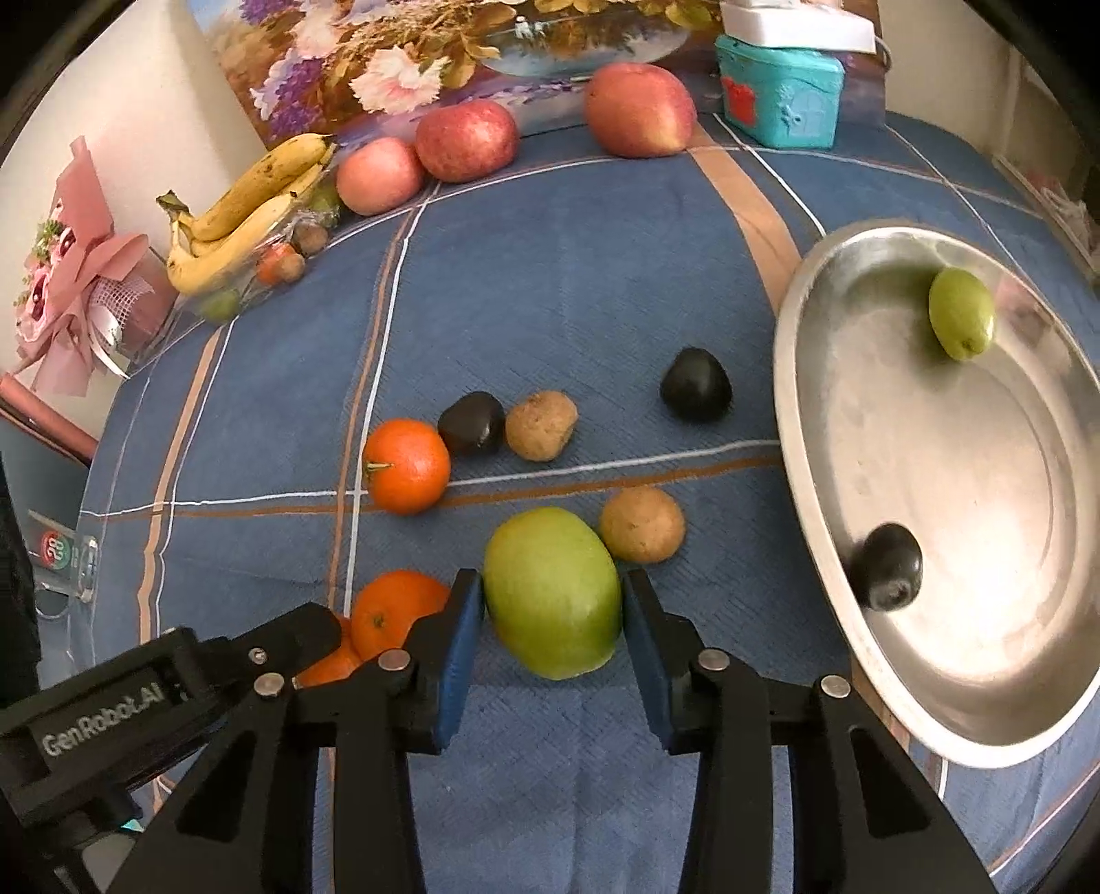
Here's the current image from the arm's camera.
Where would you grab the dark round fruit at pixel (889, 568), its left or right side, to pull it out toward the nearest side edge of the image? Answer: right
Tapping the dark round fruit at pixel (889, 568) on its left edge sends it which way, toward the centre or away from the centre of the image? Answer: away from the centre
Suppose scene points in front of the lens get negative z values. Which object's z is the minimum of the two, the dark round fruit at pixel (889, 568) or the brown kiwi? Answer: the brown kiwi
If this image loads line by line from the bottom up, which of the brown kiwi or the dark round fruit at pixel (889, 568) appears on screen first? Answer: the dark round fruit
